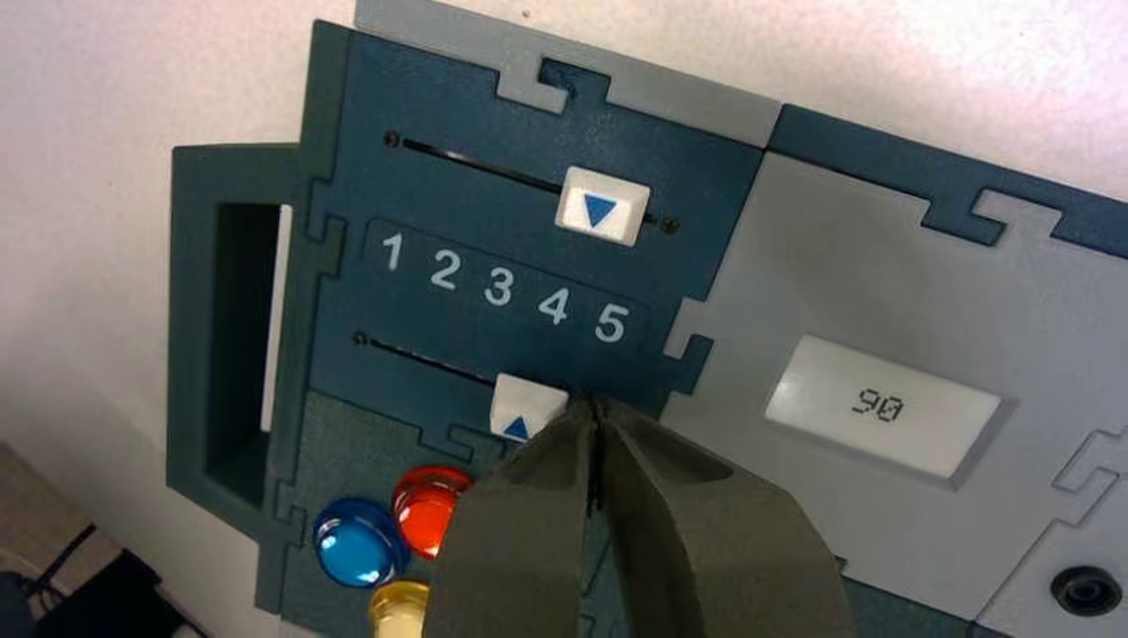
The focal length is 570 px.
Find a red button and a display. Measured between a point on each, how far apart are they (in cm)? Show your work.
Red button: pixel (431, 508), depth ~ 16.4 cm
Display: pixel (881, 406), depth ~ 13.9 cm
Offset in the image plane ~ 12.2 cm
Depth offset = 16.4 - 13.9 = 2.5 cm
Distance = sqrt(offset in the image plane**2 + depth offset**2) = sqrt(12.2**2 + 2.5**2) = 12.5 cm
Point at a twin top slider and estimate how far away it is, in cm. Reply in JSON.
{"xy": [601, 212], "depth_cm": 12.0}
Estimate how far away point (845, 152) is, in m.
0.12
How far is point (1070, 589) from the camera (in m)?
0.14
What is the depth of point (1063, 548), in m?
0.14
